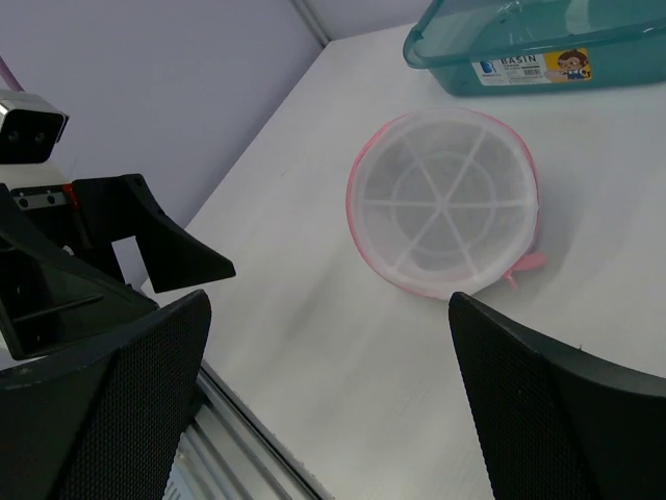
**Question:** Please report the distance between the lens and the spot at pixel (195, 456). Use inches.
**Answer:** The spot at pixel (195, 456) sits about 18.8 inches away.

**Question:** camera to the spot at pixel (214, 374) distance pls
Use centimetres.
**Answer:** The camera is 54.1 centimetres from the spot at pixel (214, 374).

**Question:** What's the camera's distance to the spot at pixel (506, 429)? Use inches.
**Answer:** 3.9 inches, roughly.

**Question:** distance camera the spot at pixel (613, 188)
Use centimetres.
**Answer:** The spot at pixel (613, 188) sits about 36.3 centimetres away.

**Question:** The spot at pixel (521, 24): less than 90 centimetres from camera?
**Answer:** yes

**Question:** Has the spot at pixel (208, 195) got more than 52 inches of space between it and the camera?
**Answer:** no

